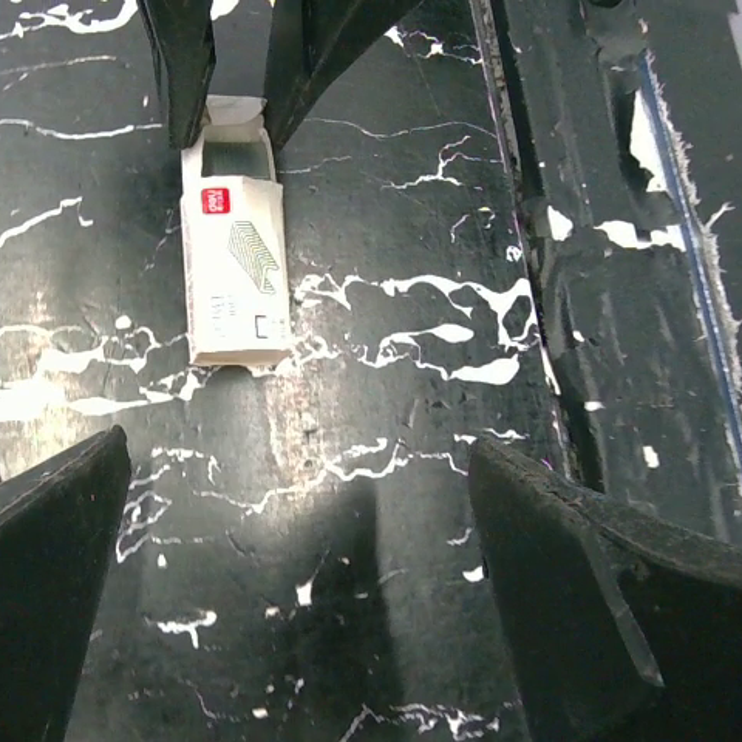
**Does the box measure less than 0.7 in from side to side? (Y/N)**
N

